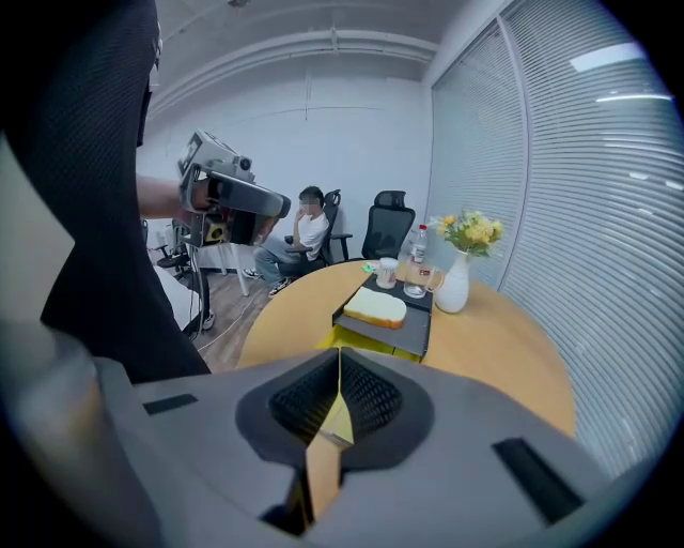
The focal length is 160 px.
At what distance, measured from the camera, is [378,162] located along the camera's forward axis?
1597 mm

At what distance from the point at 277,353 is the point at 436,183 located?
5.912 ft

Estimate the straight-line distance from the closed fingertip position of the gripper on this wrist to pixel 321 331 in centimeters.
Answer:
31.7

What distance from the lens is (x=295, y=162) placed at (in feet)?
5.426

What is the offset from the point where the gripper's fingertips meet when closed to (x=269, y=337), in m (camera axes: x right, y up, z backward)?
(-0.177, -0.120, -0.259)

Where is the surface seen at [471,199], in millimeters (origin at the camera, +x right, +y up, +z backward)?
(891, 480, -888)

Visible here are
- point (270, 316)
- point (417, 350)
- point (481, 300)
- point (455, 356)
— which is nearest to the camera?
point (417, 350)

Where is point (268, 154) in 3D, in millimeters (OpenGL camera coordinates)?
(-907, 1394, -1618)

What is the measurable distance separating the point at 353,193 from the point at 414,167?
765 millimetres

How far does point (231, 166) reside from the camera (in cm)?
18.7

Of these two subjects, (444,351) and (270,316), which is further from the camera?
(270,316)

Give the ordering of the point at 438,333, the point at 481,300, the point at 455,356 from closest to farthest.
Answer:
the point at 455,356
the point at 438,333
the point at 481,300

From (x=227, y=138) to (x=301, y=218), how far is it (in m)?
1.691

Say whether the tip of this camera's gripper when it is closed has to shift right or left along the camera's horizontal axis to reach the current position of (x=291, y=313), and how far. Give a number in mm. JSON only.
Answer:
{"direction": "left", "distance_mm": 149}

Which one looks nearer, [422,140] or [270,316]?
[270,316]

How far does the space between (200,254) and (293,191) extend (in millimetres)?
1930

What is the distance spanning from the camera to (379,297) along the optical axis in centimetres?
40.5

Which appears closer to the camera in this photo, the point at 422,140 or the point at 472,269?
the point at 472,269

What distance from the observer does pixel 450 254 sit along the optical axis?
1.175 metres

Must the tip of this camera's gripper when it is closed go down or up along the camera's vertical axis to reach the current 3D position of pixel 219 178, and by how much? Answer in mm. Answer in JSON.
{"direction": "up", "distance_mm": 159}

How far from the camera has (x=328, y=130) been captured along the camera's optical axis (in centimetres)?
150.0

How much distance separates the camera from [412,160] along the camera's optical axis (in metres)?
1.533

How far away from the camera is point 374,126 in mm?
1450

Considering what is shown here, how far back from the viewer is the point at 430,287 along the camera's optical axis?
1.402 ft

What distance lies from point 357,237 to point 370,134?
121.8 cm

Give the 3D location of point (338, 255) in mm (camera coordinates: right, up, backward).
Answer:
(-59, 165, -1928)

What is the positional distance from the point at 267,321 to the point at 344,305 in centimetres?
22.9
